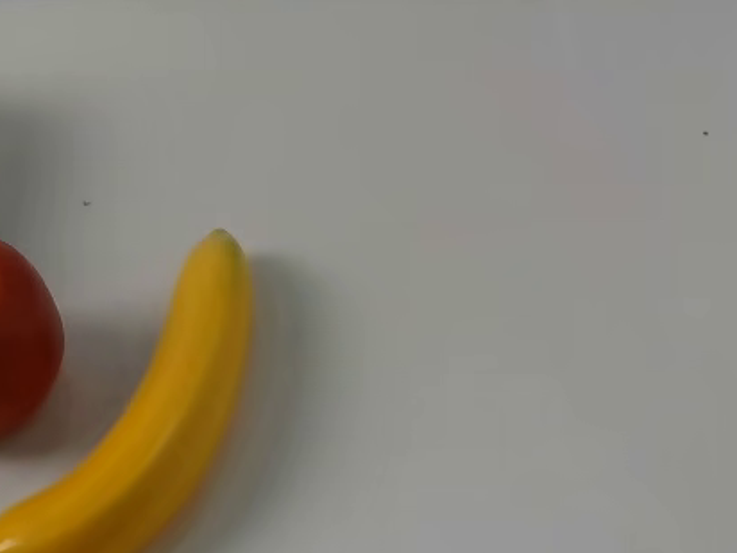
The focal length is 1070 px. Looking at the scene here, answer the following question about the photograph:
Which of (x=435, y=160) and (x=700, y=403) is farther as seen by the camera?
(x=435, y=160)

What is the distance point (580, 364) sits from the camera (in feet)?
1.511

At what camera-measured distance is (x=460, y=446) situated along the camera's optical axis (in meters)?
0.434

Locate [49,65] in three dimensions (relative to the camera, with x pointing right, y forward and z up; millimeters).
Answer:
(-181, 605, 120)

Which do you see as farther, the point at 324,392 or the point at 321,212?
the point at 321,212

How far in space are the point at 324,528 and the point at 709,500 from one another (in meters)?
0.145

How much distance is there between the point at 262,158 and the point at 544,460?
218mm

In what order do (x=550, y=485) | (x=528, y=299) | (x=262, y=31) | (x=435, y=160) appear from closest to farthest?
1. (x=550, y=485)
2. (x=528, y=299)
3. (x=435, y=160)
4. (x=262, y=31)

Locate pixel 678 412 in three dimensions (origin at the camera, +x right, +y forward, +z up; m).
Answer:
(0.124, 0.444, -0.054)

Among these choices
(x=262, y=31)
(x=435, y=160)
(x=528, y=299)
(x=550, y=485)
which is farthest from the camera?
(x=262, y=31)

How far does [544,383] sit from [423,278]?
0.250 ft

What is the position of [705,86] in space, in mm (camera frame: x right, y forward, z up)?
(175, 580, 99)

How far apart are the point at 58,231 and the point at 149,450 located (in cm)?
16.6

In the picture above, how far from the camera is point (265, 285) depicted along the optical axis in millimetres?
492

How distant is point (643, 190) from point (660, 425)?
0.135 metres

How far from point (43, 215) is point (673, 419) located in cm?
30.6

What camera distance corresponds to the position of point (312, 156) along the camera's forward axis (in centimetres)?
55.0

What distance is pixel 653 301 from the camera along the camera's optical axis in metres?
0.483

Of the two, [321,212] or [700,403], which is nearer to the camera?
[700,403]

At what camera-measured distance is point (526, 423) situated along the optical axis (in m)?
0.441

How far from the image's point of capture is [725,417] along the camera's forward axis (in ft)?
1.452

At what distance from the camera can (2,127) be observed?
569mm

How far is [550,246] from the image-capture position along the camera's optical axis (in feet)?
1.660
